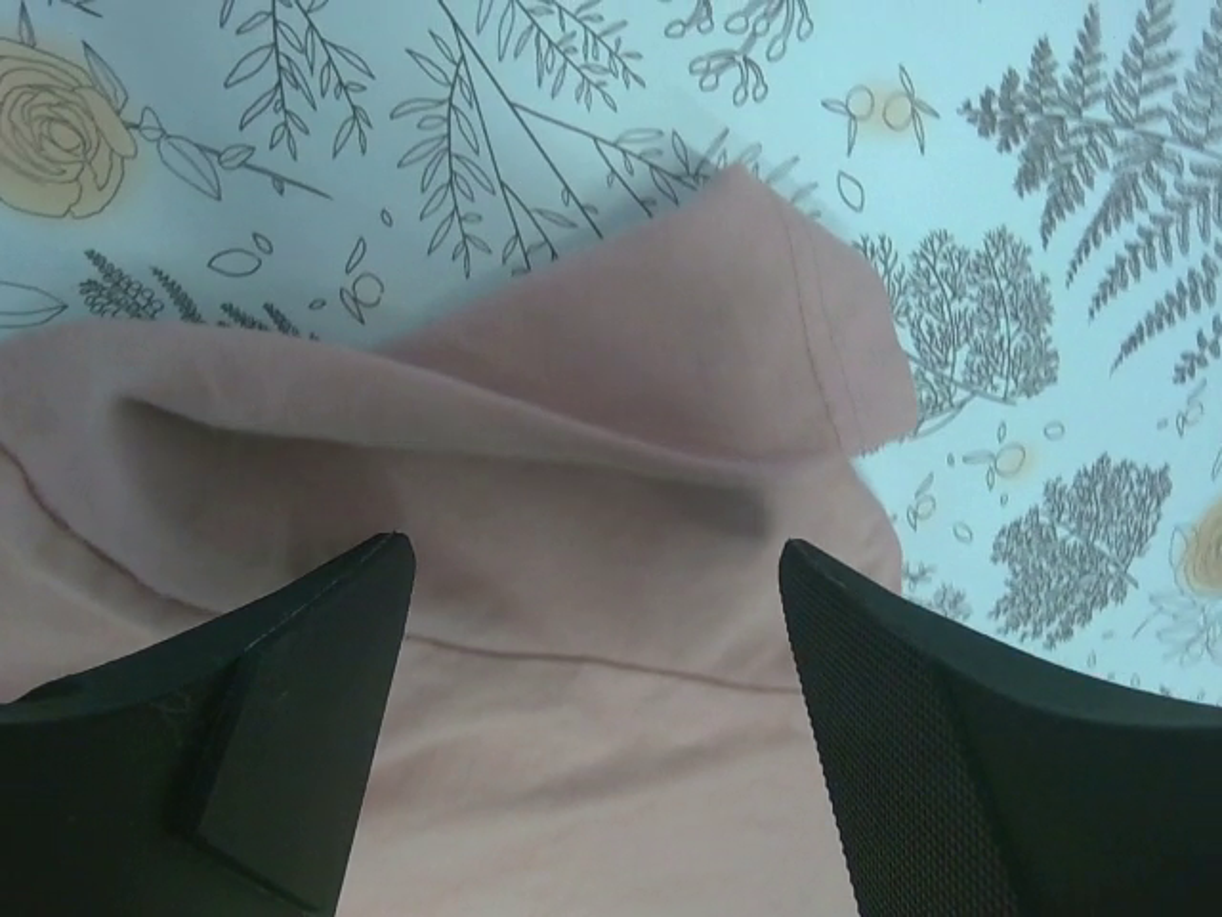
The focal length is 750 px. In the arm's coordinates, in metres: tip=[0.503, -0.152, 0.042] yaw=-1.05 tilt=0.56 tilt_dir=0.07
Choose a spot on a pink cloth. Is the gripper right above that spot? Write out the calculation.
Pink cloth: at (600, 449)
Spot straight below the gripper: (564, 509)
Error right in the picture ≈ 0.008 m
Error up in the picture ≈ 0.015 m
Picture right, in the arm's axes = (cos(yaw), sin(yaw)) = (cos(-1.05), sin(-1.05)) = (0.498, -0.867)
Picture up, in the arm's axes = (-sin(yaw), cos(yaw)) = (0.867, 0.498)
Move = error right × picture right + error up × picture up = 0.008 × (0.498, -0.867) + 0.015 × (0.867, 0.498) = (0.017, 0.001) m
New position = tip + move = (0.503, -0.152) + (0.017, 0.001) = (0.520, -0.151) m
Distance to move = √(0.017² + 0.001²) = 0.017 m
Lined up (within 0.02 m)? 0.017 < 0.02, so yes
